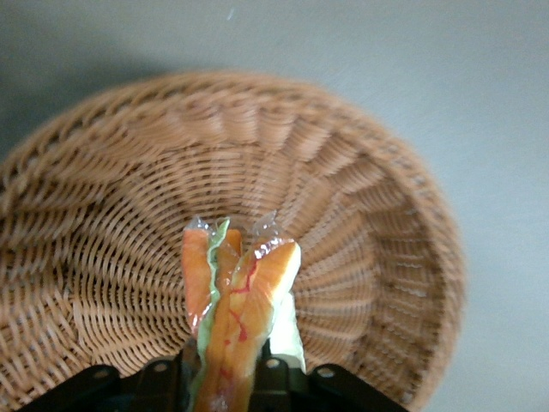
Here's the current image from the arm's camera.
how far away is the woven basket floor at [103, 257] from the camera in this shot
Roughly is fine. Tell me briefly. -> Along the camera's viewing axis, the woven basket floor at [103, 257] is 207 mm out.
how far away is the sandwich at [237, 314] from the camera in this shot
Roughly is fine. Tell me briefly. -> Along the camera's viewing axis, the sandwich at [237, 314] is 126 mm out.
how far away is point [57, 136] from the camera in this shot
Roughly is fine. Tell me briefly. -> Along the camera's viewing axis, point [57, 136] is 148 mm out.
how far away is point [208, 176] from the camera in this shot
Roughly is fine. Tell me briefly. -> Along the camera's viewing axis, point [208, 176] is 201 mm out.
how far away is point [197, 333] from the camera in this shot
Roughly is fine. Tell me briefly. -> Along the camera's viewing axis, point [197, 333] is 127 mm out.
